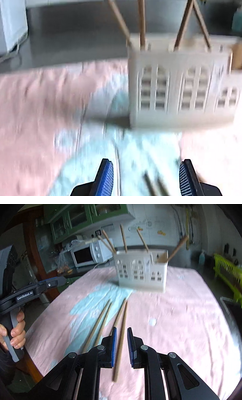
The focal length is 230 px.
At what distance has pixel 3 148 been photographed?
34.6 centimetres

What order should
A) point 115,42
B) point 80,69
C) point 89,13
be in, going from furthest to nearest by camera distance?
point 89,13 → point 115,42 → point 80,69

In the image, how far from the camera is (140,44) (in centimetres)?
31.7

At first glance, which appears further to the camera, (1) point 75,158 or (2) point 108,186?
(1) point 75,158

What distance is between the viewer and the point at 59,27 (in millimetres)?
1061

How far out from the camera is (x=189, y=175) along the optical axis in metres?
0.095

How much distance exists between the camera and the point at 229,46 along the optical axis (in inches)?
14.02

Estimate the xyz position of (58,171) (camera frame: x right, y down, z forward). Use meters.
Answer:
(-0.089, 0.102, 0.307)

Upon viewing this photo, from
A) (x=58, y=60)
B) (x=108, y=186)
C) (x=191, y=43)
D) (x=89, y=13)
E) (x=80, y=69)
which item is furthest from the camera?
(x=89, y=13)

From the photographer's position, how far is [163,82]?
1.066 feet

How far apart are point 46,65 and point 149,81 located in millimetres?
424

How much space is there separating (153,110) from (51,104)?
0.706ft

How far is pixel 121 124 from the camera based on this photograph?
1.303 ft

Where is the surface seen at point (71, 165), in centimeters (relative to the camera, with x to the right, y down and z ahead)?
(-7.2, 9.5, 31.7)

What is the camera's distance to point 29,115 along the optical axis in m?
0.426

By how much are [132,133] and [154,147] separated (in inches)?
1.80

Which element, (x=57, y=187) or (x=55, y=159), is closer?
(x=57, y=187)

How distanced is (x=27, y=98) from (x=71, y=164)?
0.226 m

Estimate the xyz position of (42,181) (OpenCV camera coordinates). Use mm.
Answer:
(-108, 112, 291)

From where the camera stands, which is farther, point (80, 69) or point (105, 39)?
point (105, 39)

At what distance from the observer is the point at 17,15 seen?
0.830 meters

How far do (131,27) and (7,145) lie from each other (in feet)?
2.630

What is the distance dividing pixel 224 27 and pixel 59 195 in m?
1.125
